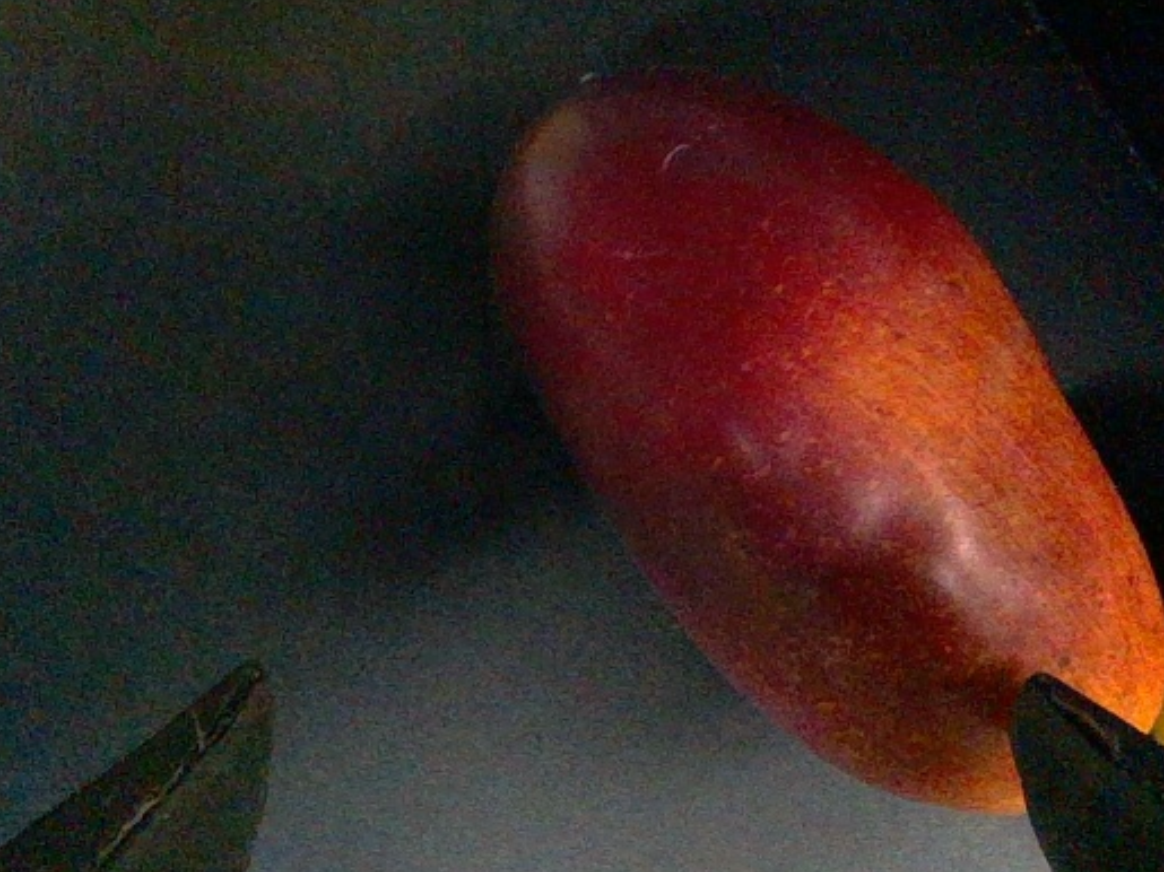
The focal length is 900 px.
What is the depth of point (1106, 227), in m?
0.161
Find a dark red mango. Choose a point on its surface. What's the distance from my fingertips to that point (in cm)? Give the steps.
Where the fingertips would meet: pixel (638, 700), depth ≈ 10.0 cm
Dark red mango: pixel (814, 430), depth ≈ 9.9 cm
Forward = object depth - fingertip depth = 9.9 - 10.0 = -0.1 cm
Right of the fingertips ≈ 1.9 cm
Down from the fingertips ≈ -3.0 cm
Straight-line distance = √(forward² + right² + down²) = √((-0.1)² + 1.9² + (-3.0)²) = 3.6 cm
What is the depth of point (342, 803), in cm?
15.8
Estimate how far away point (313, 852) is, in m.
0.157
